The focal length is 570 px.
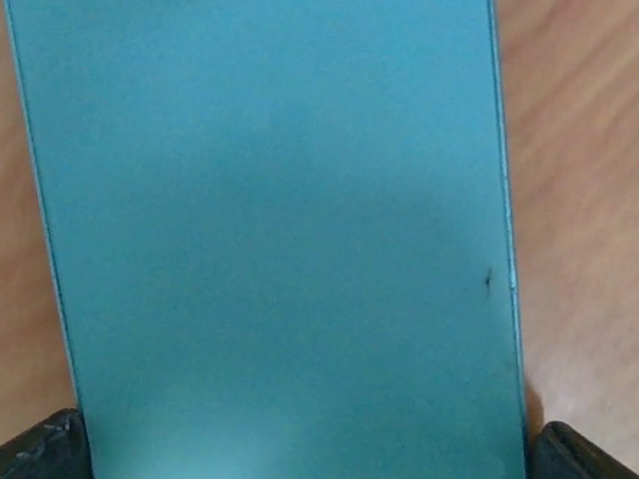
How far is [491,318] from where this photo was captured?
3.33 inches

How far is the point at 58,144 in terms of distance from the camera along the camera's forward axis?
0.264 feet

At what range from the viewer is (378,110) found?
0.081 m

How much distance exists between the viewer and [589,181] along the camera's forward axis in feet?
0.301

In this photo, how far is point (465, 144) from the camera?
0.082 metres

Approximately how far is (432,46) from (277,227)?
33mm

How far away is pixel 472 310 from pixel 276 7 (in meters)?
0.052

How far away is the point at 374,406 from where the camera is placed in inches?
3.38

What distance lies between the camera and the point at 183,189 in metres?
0.081

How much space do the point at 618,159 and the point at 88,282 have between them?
0.279 ft

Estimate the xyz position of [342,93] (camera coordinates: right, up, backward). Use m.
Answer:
(0.003, 0.021, -0.080)

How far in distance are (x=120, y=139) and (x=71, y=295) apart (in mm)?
25

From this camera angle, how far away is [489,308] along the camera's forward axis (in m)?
0.084

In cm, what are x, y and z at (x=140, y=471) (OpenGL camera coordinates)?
(-2.8, -3.6, -8.7)

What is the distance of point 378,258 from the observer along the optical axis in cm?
8.3

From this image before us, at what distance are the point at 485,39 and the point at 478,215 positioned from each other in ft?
0.081

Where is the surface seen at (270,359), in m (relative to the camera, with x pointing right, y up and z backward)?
(-0.007, -0.018, -0.085)

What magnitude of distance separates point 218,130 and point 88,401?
0.151ft
